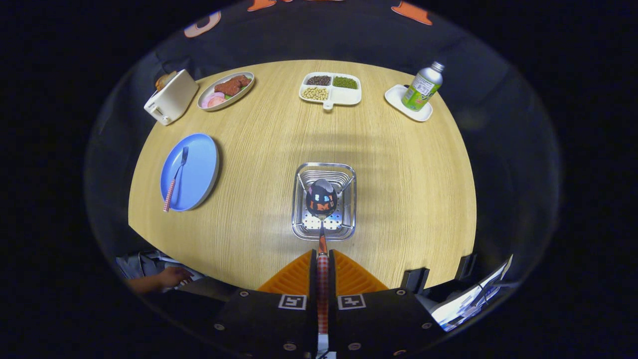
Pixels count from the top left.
whether the small white dish at pixel (398, 100) is farther from the viewer than the bottle at pixel (422, 88)
Yep
what is distance of the surface at (437, 173) to the camera
(Unit: centimetres) No need to be exact. Just the number.
32
depth of the surface at (278, 145)
(Unit: centimetres) No need to be exact. Just the number.
33
I want to know how far the blue plate at pixel (199, 171) is from the camera. (Unit: centimetres) No need to be exact. Just the number.
31
